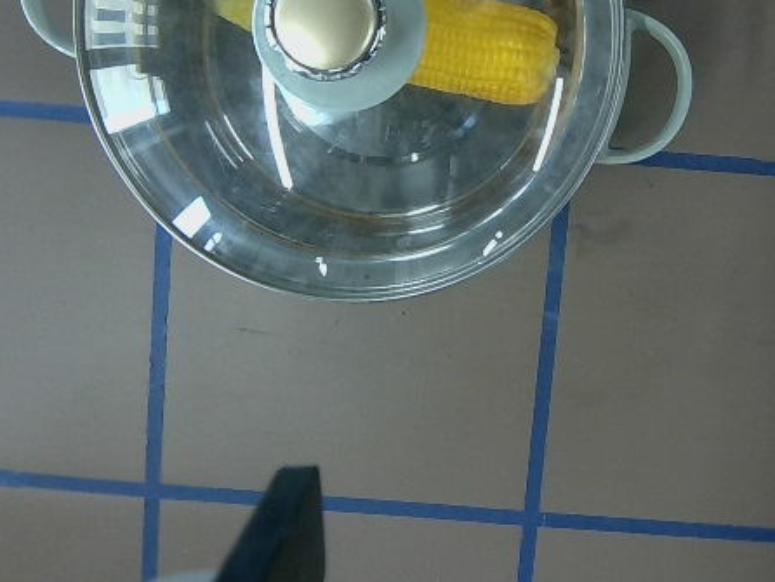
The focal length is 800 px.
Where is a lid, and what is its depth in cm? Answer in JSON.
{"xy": [351, 58], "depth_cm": 29.4}
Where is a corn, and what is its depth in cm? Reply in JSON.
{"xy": [490, 51], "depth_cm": 39.1}
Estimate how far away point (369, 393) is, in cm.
50.9
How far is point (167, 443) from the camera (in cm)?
51.2
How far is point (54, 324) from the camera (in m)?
0.503
